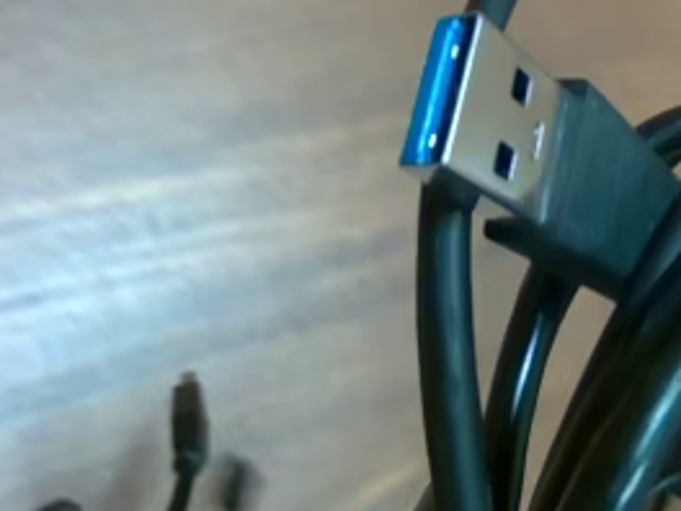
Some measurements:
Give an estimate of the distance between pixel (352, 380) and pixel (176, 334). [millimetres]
79 mm
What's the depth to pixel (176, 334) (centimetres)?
38.1 cm
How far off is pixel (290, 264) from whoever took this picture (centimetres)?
39.9 cm
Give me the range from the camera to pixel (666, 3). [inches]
19.3 in
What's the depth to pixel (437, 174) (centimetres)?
7.5 cm
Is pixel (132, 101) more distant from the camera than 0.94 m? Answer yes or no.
No
